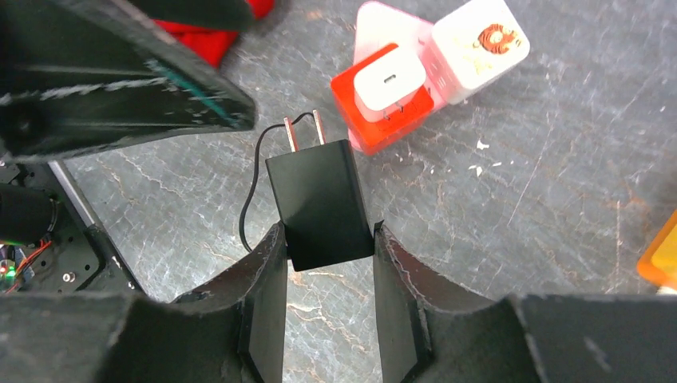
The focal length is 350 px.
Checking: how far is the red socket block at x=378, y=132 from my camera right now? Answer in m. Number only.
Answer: 0.254
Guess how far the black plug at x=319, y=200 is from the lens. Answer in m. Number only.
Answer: 0.135
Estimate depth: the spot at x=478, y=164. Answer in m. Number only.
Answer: 0.321
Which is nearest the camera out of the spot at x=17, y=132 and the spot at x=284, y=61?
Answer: spot at x=17, y=132
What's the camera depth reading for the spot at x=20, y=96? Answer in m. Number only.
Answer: 0.098
